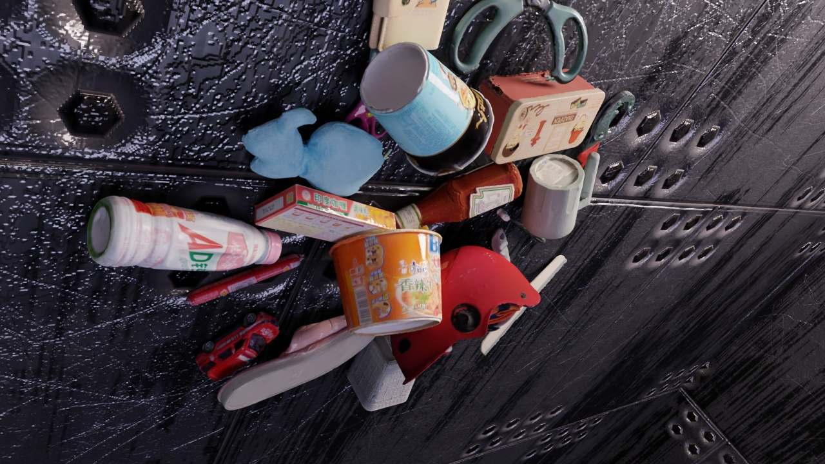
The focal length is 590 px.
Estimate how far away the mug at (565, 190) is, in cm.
89.4
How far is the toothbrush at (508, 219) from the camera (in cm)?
98.1
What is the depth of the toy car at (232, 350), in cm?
81.1
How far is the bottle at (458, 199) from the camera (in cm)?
79.6
